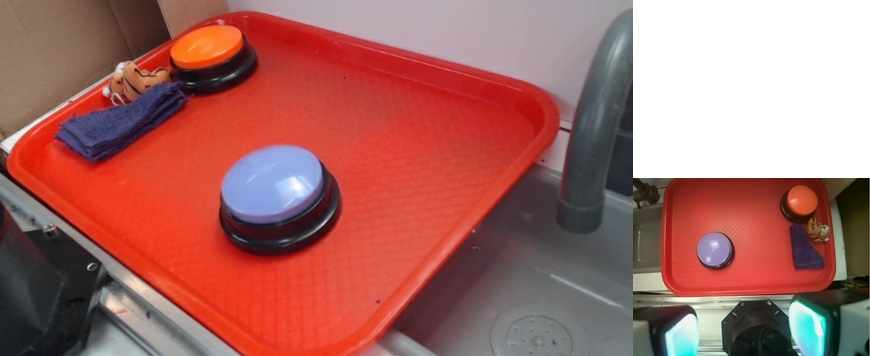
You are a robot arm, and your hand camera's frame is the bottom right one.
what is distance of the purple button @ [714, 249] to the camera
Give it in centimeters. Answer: 26.5cm
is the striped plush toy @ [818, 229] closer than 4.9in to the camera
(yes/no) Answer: no
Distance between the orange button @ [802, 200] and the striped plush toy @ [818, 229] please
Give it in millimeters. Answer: 74mm
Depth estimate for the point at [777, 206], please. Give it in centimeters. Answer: 30.3cm
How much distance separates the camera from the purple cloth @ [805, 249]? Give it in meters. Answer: 0.284m
